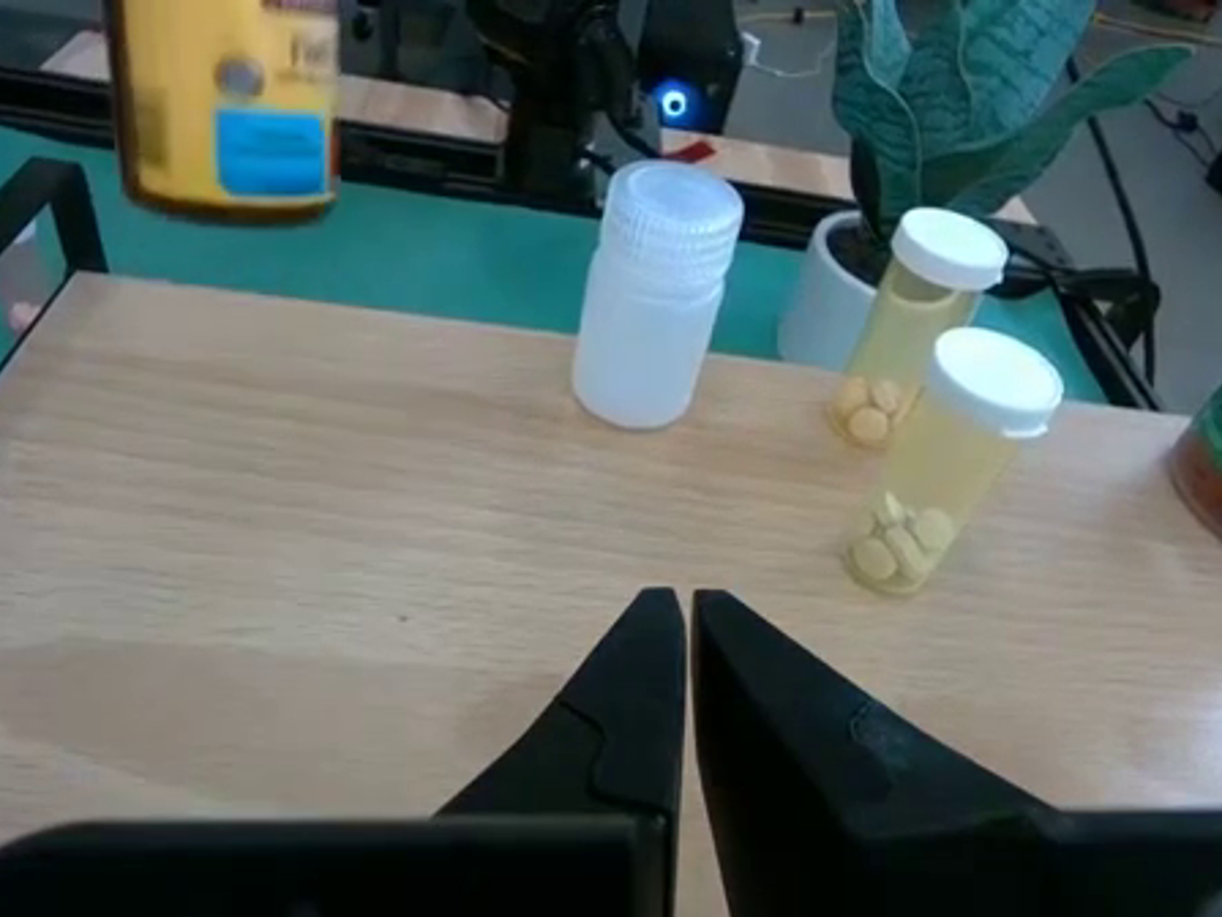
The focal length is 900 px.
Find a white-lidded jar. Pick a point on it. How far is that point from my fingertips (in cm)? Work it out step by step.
Where the fingertips would meet: pixel (707, 638), depth ≈ 10.9 cm
White-lidded jar: pixel (675, 208), depth ≈ 19.8 cm
Ahead = object depth − fingertip depth = 19.8 − 10.9 = 8.9 cm
Right of the fingertips ≈ 0.2 cm
Down from the fingertips ≈ -8.0 cm
Straight-line distance = √(ahead² + right² + down²) = √(8.9² + 0.2² + (-8.0)²) = 12.0 cm
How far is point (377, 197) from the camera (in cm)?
55.3
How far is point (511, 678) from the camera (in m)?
0.17
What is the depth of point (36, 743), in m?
0.15
